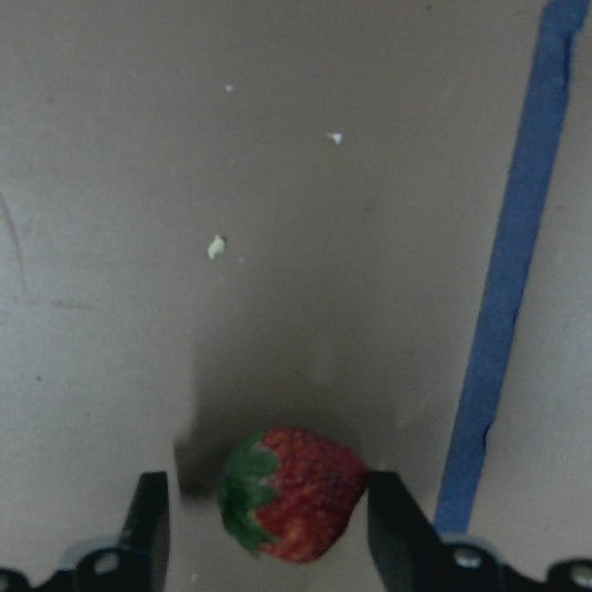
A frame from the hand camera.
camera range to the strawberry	0.129 metres
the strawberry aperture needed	0.031 metres
